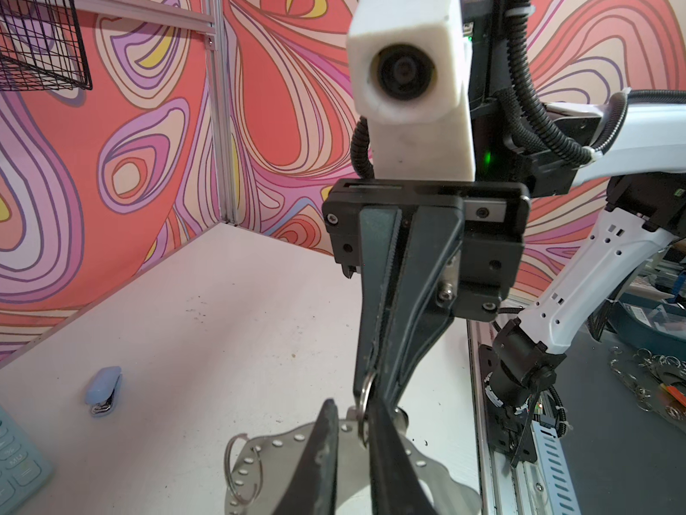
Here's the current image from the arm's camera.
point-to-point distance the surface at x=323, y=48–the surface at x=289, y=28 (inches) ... 3.4
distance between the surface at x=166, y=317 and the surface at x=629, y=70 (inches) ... 36.9
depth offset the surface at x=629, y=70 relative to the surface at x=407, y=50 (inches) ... 14.9
